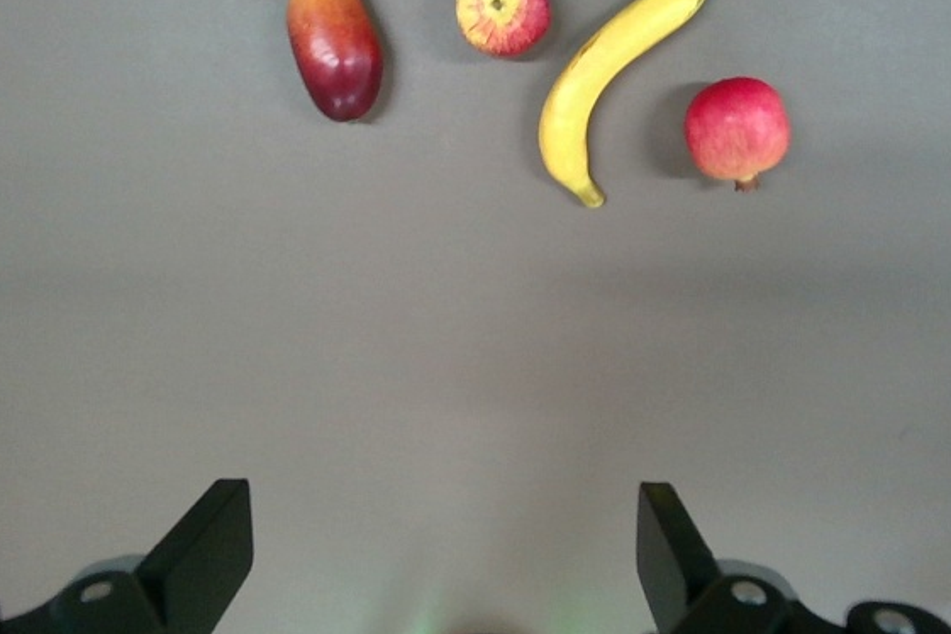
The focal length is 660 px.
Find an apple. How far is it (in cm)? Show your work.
Location: (504, 11)
Edge pixels: (456, 6), (548, 6)
Size in pixels = 548 - 456 = 92 px
Physical size ≈ 6.7 cm
Distance = focal length · physical size / size in pixels = 660 · 6.7 / 92 = 48.1 cm
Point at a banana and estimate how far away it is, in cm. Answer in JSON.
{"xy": [670, 5], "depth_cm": 49.2}
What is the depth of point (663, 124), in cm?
54.9
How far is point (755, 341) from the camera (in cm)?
59.4
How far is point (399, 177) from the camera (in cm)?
57.7
